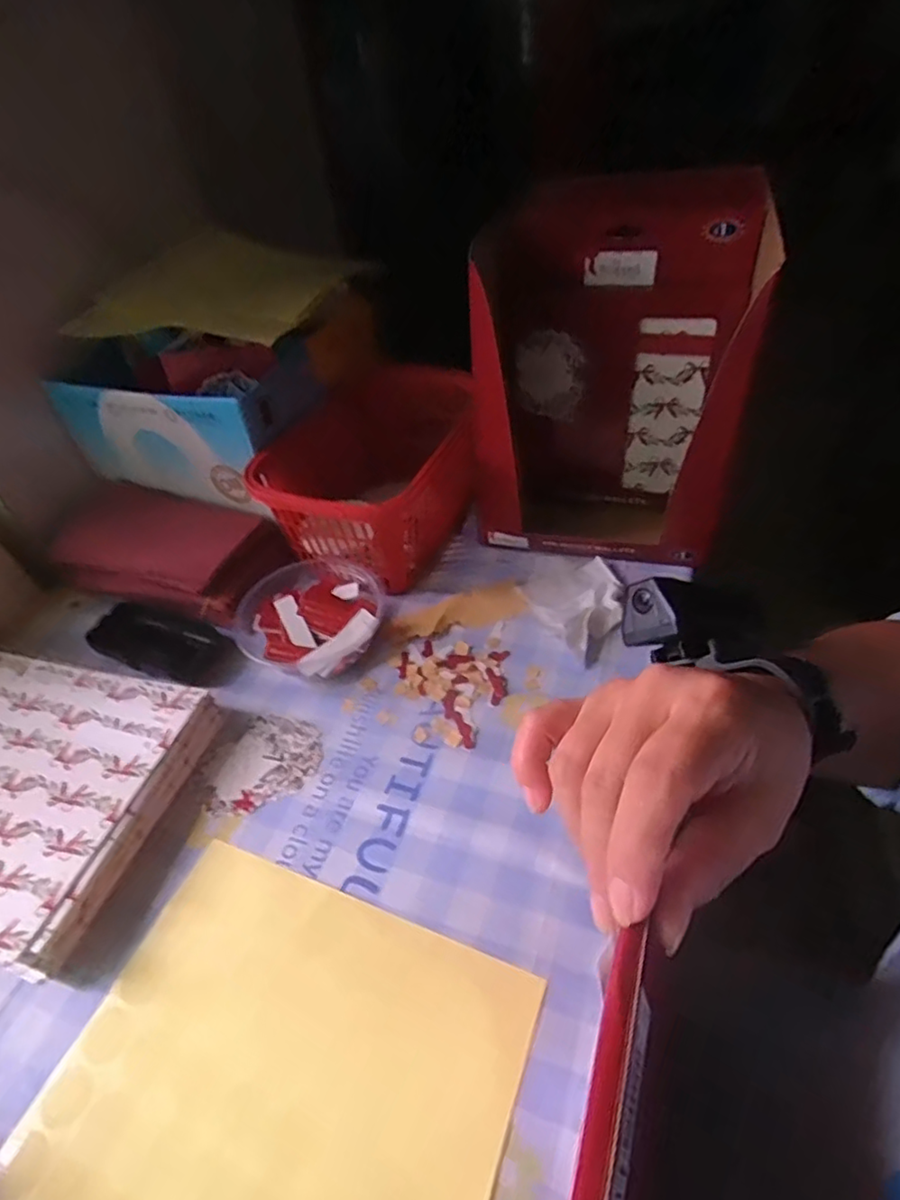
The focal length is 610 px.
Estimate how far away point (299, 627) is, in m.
0.475
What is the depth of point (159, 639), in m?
0.494
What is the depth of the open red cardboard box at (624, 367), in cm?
51.2
